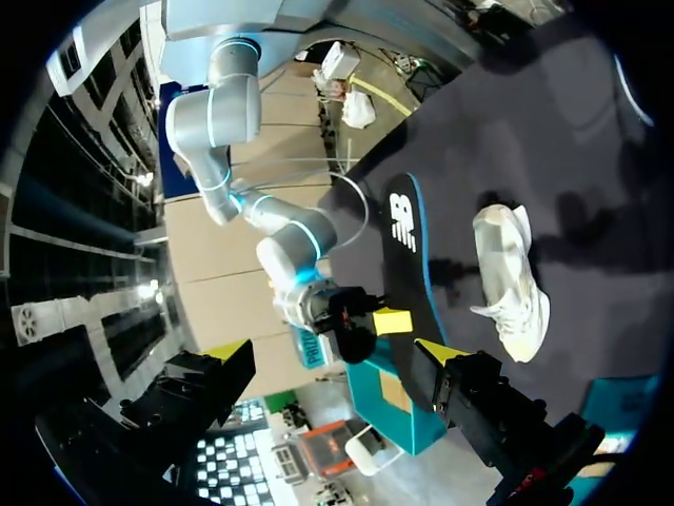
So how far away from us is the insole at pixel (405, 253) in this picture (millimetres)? 204 millimetres
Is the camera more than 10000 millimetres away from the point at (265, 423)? no
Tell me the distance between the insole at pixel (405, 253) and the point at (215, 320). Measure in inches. 90.6 inches
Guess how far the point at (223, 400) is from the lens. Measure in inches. 2.6 inches
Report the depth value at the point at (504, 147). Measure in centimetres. 28.5 centimetres
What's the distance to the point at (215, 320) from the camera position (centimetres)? 199.4 centimetres
